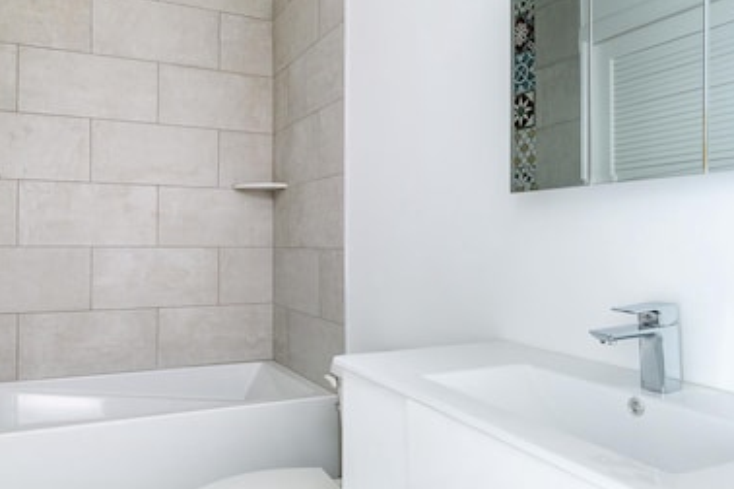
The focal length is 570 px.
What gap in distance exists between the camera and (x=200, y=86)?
298 centimetres

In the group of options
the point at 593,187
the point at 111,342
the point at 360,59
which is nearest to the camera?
the point at 593,187

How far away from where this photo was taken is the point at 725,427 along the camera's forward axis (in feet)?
3.17

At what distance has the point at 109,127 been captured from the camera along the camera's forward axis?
9.00ft

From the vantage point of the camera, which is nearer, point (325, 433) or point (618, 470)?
point (618, 470)

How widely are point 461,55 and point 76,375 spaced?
7.43ft

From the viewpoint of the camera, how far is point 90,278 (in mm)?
2696

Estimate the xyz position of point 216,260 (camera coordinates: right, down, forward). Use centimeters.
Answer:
(-82, 9, 301)

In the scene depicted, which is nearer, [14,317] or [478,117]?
[478,117]

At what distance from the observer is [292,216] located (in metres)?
2.89

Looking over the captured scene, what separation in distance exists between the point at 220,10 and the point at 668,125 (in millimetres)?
2528

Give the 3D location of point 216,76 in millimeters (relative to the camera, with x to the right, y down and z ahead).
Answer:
(-820, -905, 3020)

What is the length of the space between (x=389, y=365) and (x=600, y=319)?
19.1 inches

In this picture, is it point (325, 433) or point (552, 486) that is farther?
point (325, 433)

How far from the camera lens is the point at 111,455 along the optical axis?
195 cm

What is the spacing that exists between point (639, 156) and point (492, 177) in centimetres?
45

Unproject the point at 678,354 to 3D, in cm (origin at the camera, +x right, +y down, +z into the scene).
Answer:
(58, 21, 114)

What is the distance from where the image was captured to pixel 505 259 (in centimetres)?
159

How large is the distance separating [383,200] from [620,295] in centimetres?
101

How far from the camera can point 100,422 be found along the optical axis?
196 cm

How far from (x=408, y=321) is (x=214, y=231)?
145cm

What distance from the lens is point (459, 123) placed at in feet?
5.77

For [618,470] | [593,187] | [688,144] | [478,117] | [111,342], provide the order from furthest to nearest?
[111,342] → [478,117] → [593,187] → [688,144] → [618,470]
